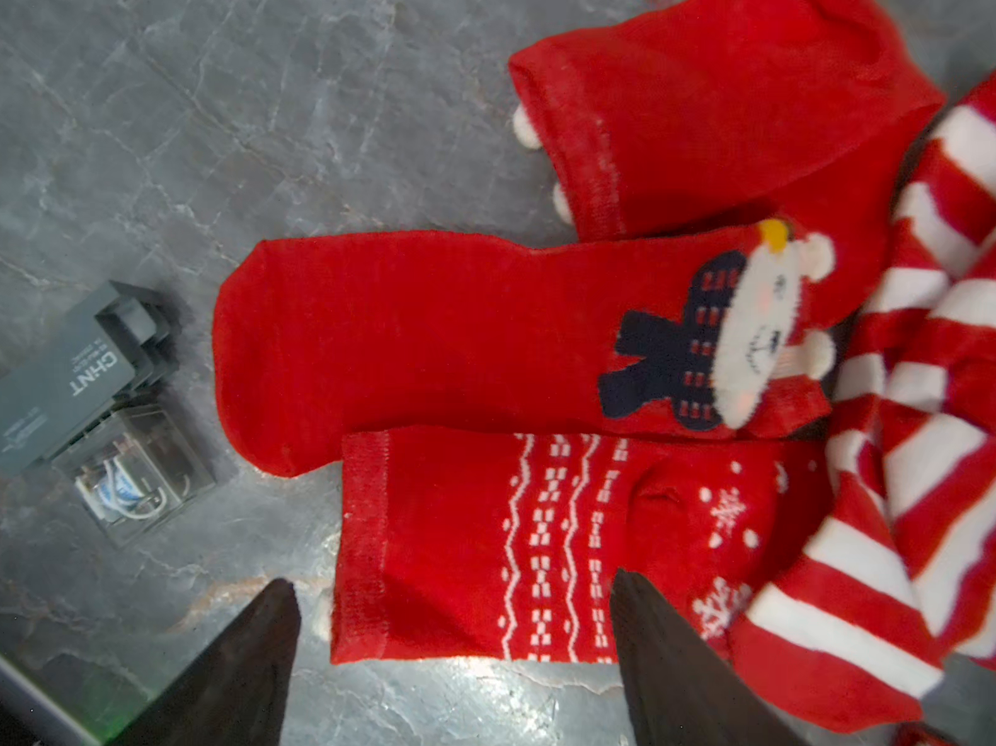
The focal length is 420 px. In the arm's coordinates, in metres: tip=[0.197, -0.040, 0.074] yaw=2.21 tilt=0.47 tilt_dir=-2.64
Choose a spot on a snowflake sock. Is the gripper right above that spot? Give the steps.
Snowflake sock: pixel (493, 528)
Going straight down, the gripper lands at: (441, 522)
Offset right in the image ≈ 0.019 m
Offset up in the image ≈ -0.003 m
Image right, in the arm's axes = (cos(yaw), sin(yaw)) = (cos(2.21), sin(2.21)) = (-0.597, 0.803)
Image up, in the arm's axes = (-sin(yaw), cos(yaw)) = (-0.803, -0.597)
Move = offset right × image right + offset up × image up = 0.019 × (-0.597, 0.803) + (-0.003) × (-0.803, -0.597) = (-0.009, 0.017) m
New position = tip + move = (0.197, -0.040) + (-0.009, 0.017) = (0.188, -0.023) m
Length of the move = √((-0.009)² + 0.017²) = 0.019 m
Lined up (within 0.02 m)? 0.019 < 0.02, so yes
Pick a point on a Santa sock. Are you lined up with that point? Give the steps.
Santa sock: pixel (712, 114)
Going straight down, the gripper lands at: (441, 522)
Offset right in the image ≈ 0.097 m
Offset up in the image ≈ 0.134 m
Image right, in the arm's axes = (cos(yaw), sin(yaw)) = (cos(2.21), sin(2.21)) = (-0.597, 0.803)
Image up, in the arm's axes = (-sin(yaw), cos(yaw)) = (-0.803, -0.597)
Move = offset right × image right + offset up × image up = 0.097 × (-0.597, 0.803) + 0.134 × (-0.803, -0.597) = (-0.166, -0.002) m
New position = tip + move = (0.197, -0.040) + (-0.166, -0.002) = (0.031, -0.042) m
Length of the move = √((-0.166)² + (-0.002)²) = 0.166 m
Lined up (within 0.02 m)? 0.166 ≥ 0.02, so no
